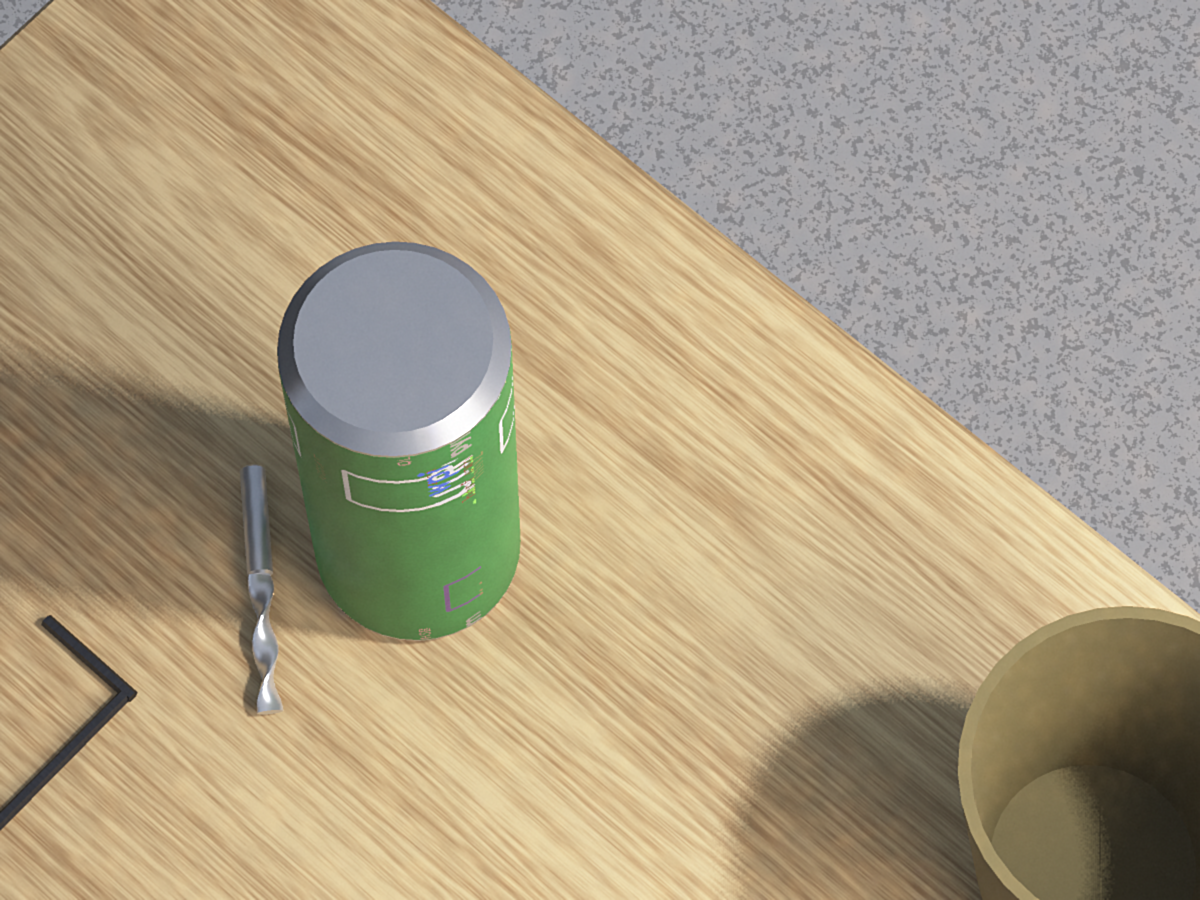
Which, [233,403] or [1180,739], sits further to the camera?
[233,403]

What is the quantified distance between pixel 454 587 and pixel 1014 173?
0.957 metres

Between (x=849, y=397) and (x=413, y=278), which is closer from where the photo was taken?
(x=413, y=278)

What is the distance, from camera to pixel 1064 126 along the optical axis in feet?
5.944

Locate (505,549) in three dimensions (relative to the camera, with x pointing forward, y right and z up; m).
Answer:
(0.900, -0.024, -0.025)

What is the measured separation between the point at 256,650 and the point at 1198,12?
3.389ft

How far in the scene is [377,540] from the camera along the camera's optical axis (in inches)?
33.74

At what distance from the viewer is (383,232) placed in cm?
97.0

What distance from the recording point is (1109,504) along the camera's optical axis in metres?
1.735

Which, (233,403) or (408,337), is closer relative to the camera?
(408,337)

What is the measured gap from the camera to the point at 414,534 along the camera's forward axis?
852mm

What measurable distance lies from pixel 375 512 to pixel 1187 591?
94.1cm

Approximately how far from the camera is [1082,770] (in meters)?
0.910

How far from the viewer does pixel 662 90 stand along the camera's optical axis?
1.818m

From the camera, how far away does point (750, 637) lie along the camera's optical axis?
3.043 ft

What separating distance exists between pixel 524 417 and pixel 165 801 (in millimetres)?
138

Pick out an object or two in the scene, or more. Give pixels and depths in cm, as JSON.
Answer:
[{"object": "can", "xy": [404, 437], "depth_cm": 80.4}]

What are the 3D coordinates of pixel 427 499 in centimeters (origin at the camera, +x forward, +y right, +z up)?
(83.3, -4.0, -1.1)
